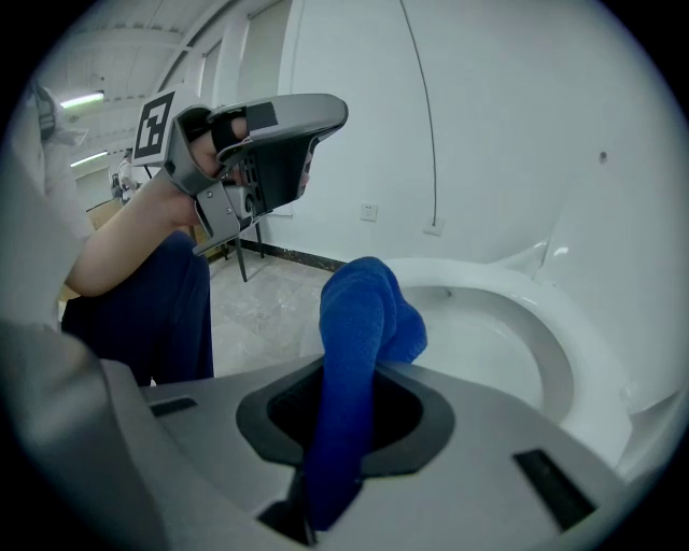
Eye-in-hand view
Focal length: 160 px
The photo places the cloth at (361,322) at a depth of 3.6 inches.
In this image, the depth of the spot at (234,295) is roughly 31.8 inches.
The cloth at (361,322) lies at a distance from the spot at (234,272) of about 47.8 inches.
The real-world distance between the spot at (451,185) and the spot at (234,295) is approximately 49.0 inches.
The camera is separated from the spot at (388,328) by 4.1 inches.
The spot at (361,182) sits 30.2 inches from the camera.
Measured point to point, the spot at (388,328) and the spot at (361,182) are 33.1 inches apart.
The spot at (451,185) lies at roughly 23.6 inches from the camera.
